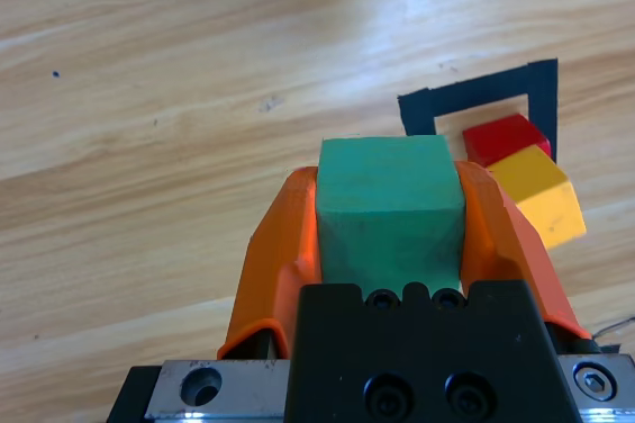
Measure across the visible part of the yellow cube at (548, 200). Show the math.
Real size ≈ 5.5 cm
Edge pixels: (514, 154), (574, 236)
Size in pixels = √((574 − 514)² + (236 − 154)²) = 102 px
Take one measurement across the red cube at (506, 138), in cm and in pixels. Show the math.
Real size ≈ 4.5 cm
Edge pixels: (466, 146), (541, 133)
Size in pixels = √((541 − 466)² + (146 − 133)²) = 76 px
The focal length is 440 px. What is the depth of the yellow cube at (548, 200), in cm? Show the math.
Depth = focal length × real size / size in pixels = 440 × 5.5 / 102 = 23.7 cm
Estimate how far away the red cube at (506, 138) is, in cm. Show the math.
Depth = focal length × real size / size in pixels = 440 × 4.5 / 76 = 26.1 cm
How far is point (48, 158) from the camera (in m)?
0.273
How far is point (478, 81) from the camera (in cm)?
27.6
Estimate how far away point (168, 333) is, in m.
0.356
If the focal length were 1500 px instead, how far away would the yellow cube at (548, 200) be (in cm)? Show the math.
Depth = focal length × real size / size in pixels = 1500 × 5.5 / 102 = 80.9 cm
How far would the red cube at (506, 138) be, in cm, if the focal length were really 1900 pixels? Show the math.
Depth = focal length × real size / size in pixels = 1900 × 4.5 / 76 = 112.5 cm
